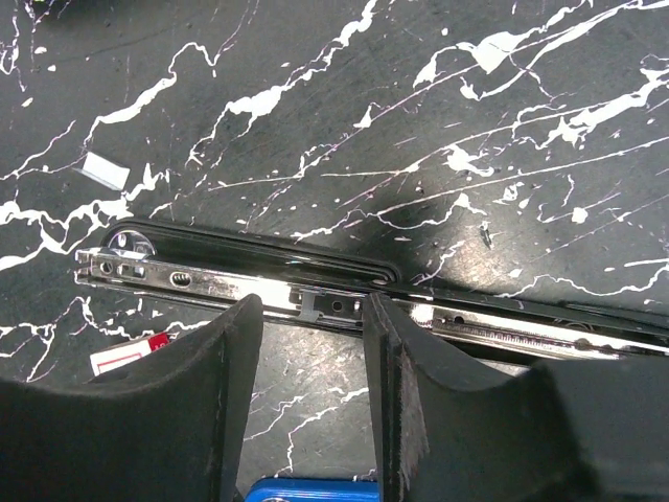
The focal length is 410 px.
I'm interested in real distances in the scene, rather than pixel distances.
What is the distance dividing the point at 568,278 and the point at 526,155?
57mm

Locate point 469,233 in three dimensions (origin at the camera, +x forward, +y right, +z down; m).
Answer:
(0.186, 0.061, -0.010)

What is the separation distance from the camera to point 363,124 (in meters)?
0.19

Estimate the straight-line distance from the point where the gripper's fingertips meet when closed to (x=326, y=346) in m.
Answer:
0.06

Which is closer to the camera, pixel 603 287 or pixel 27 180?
pixel 603 287

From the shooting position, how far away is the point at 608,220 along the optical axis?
0.572 ft

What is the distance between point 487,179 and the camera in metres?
0.18

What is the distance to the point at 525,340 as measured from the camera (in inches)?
6.89

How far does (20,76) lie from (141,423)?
0.836 ft

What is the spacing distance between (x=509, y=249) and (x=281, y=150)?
4.55 inches

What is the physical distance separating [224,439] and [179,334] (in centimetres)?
13.3

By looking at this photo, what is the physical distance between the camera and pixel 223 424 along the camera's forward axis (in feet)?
0.32

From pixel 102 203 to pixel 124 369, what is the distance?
0.17m

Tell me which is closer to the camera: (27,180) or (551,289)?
(551,289)

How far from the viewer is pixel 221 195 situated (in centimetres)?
20.7

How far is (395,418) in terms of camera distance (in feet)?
0.32

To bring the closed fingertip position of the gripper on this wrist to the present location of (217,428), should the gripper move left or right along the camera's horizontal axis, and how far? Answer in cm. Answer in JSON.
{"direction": "left", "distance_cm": 1.8}

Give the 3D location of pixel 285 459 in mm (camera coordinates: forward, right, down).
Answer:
(212, -26, 106)

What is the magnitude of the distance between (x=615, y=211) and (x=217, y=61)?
0.640 ft

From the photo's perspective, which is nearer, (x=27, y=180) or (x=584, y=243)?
(x=584, y=243)

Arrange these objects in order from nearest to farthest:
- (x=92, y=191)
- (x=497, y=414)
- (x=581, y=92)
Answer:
(x=497, y=414), (x=581, y=92), (x=92, y=191)

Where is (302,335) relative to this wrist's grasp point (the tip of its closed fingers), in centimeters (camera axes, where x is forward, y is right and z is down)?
(5.5, -0.8, 2.3)

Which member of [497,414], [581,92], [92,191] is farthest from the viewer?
[92,191]

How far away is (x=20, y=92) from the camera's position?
0.22m

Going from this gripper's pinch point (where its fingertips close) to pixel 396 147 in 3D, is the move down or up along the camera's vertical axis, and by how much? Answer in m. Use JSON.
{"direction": "up", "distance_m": 0.066}

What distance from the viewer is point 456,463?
6.1 centimetres

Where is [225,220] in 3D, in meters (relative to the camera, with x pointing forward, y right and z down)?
(0.207, -0.055, -0.017)
